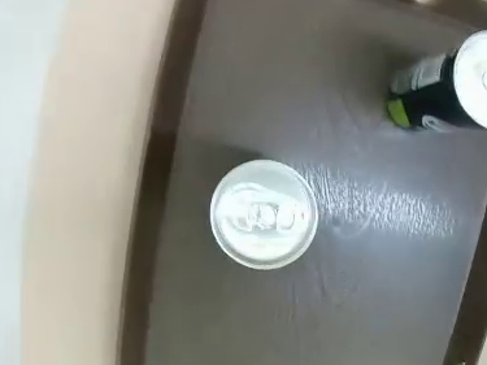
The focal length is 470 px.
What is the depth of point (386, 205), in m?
0.36
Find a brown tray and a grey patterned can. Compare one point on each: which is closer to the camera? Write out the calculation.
Brown tray: pixel (320, 317), depth ~ 36.9 cm
Grey patterned can: pixel (262, 214), depth ~ 22.6 cm
Depths: 22.6 < 36.9
Closer: grey patterned can
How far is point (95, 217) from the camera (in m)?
0.33
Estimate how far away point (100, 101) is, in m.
0.32
